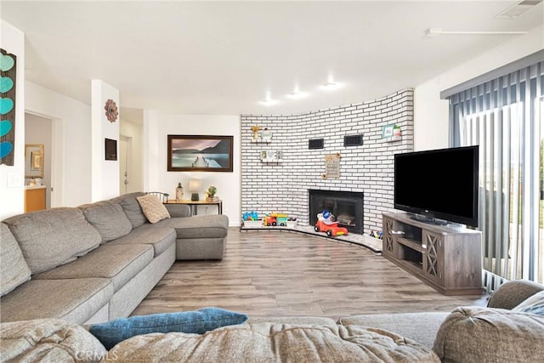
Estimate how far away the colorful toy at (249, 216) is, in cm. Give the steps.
Edges: (242, 215), (258, 215)
Physical size ≈ 34.0 cm
Size in pixels = 258 - 242 = 16 px
Focal length ≈ 290 px
Distance from the camera = focal length · physical size / size in pixels = 290 · 34.0 / 16 = 616.2 cm
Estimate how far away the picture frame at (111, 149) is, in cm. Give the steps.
Edges: (111, 138), (111, 160)
Physical size ≈ 32.9 cm
Size in pixels = 160 - 138 = 22 px
Distance from the camera = focal length · physical size / size in pixels = 290 · 32.9 / 22 = 433.7 cm
